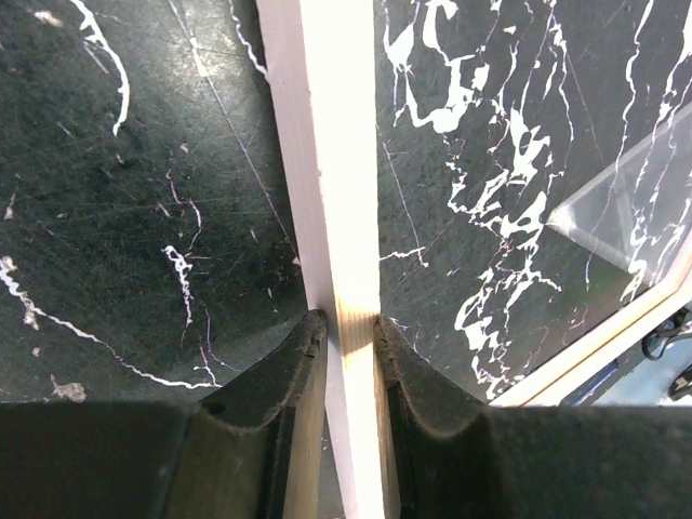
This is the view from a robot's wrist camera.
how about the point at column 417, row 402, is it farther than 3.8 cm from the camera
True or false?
true

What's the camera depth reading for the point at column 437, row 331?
Approximately 21.4 cm.

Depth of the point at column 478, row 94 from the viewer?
The point at column 478, row 94 sits about 14.5 cm away.

